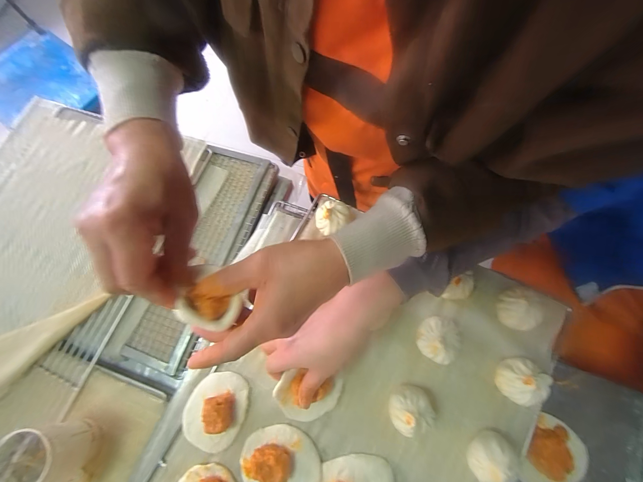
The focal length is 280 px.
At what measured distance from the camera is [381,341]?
38.6 cm

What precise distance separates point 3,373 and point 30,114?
54.5cm

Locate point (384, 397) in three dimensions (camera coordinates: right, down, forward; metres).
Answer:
(0.082, 0.203, 0.359)

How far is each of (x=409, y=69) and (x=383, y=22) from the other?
36mm

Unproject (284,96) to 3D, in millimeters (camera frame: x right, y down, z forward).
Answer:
(-36, -140, 268)

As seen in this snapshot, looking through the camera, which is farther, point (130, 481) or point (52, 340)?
point (52, 340)

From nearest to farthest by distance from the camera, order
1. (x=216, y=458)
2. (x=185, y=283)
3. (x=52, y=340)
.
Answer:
(x=185, y=283) < (x=216, y=458) < (x=52, y=340)

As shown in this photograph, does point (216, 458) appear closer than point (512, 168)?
No

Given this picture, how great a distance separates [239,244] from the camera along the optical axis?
0.481 metres

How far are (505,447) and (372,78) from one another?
1.323ft

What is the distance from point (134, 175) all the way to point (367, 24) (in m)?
0.182

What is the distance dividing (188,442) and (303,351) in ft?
0.720

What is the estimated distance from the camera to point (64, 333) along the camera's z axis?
0.445 metres

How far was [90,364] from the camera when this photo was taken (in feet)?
1.417

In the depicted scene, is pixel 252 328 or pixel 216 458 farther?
pixel 216 458

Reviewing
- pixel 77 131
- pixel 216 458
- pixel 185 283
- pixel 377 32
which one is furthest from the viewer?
pixel 77 131

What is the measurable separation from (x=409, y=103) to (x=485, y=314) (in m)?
0.322

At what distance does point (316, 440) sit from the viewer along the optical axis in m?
0.356

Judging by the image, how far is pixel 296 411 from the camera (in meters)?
0.359

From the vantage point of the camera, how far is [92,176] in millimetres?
540

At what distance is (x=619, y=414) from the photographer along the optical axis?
0.387 m

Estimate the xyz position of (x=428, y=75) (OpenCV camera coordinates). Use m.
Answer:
(0.060, -0.093, 0.154)

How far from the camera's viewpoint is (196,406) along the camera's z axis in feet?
1.235
